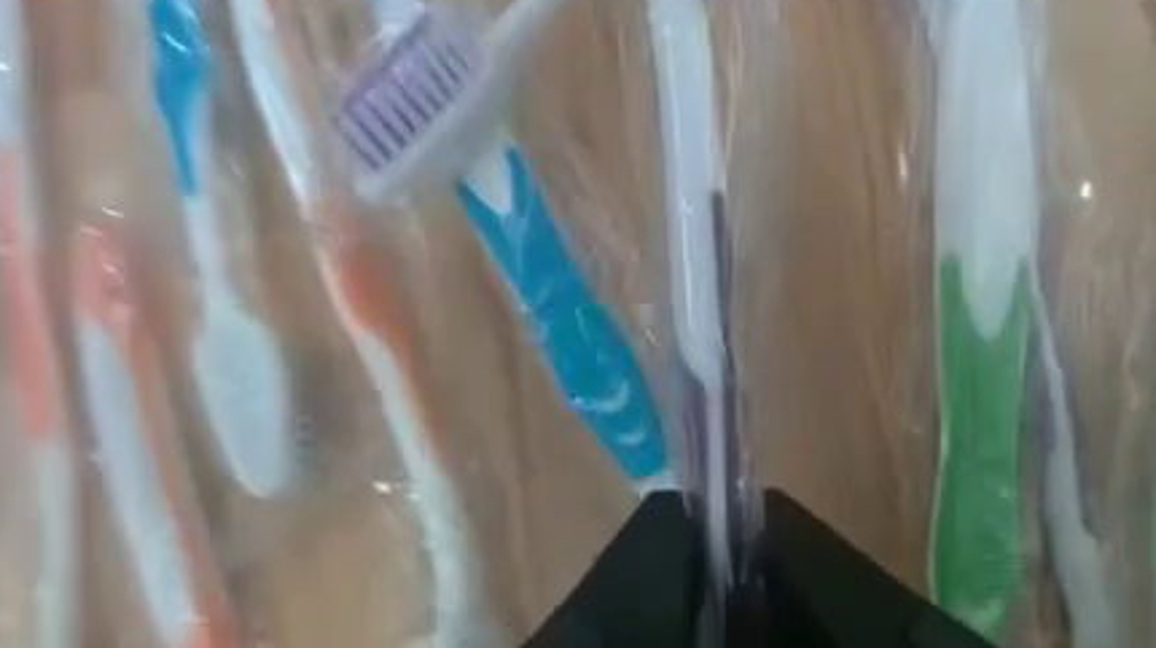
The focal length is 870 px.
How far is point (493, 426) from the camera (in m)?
0.145
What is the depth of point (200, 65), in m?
0.174
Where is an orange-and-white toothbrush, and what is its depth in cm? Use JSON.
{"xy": [151, 504], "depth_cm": 15.0}
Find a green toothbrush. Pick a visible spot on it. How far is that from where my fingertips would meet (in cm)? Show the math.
Where the fingertips would meet: pixel (726, 518), depth ≈ 11.0 cm
Green toothbrush: pixel (982, 165), depth ≈ 13.7 cm
Ahead = object depth - fingertip depth = 13.7 - 11.0 = 2.7 cm
Right of the fingertips ≈ 4.3 cm
Down from the fingertips ≈ -5.1 cm
Straight-line distance = √(ahead² + right² + down²) = √(2.7² + 4.3² + (-5.1)²) = 7.2 cm
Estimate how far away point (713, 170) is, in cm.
15.1
